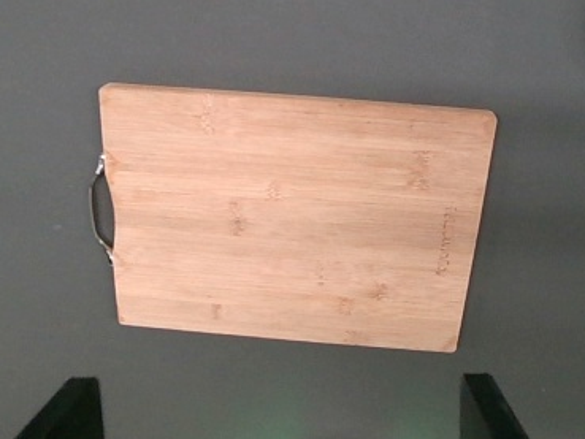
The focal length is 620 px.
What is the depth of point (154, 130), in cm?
52.3
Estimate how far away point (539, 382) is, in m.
0.612
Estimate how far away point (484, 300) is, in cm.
57.9
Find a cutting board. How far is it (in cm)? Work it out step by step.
Location: (292, 217)
Edges: (111, 204), (478, 232)
Size in the image = √((478 - 111)² + (232 - 204)²) = 368 px
True size ≈ 32.8 cm
Depth = focal length · true size / size in the image = 620 · 32.8 / 368 = 55.3 cm
